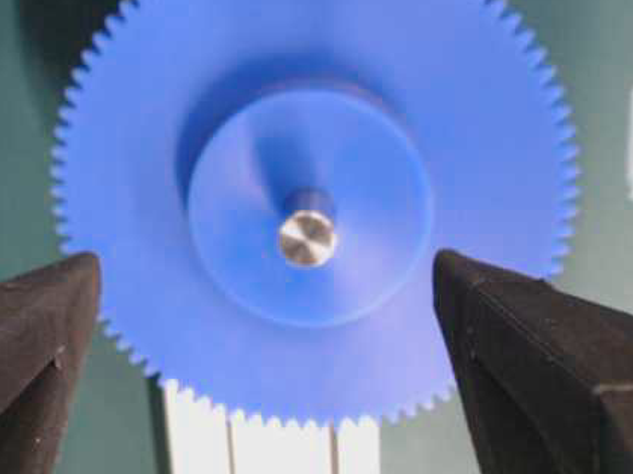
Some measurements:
Prompt: Determine whether the shaft at (x=307, y=236) or point (x=15, y=421) is closer to the camera.
[A] the shaft at (x=307, y=236) [B] point (x=15, y=421)
Response: [B] point (x=15, y=421)

Prompt: whats closer to the camera point (x=251, y=261) or point (x=121, y=432)
[A] point (x=251, y=261) [B] point (x=121, y=432)
Response: [A] point (x=251, y=261)

Prompt: How far is point (x=15, y=421) from the shaft at (x=307, y=236)?
[A] 11.4cm [B] 7.9cm [C] 5.5cm
Response: [B] 7.9cm

Prompt: Camera-to-point (x=441, y=136) range?
[A] 21.9cm [B] 41.1cm
Response: [A] 21.9cm

